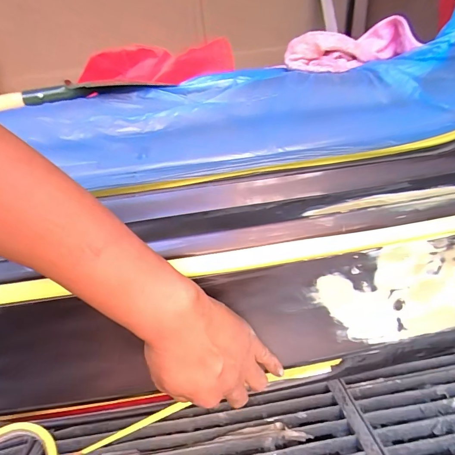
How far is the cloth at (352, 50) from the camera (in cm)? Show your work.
Opposite edges: (284, 61), (414, 36)
Actual size ≈ 25.3 cm
Size in the image = √((414 - 284)² + (61 - 36)²) = 132 px
Focal length ≈ 330 px
Distance from the camera = focal length · actual size / size in the image = 330 · 25.3 / 132 = 63.2 cm
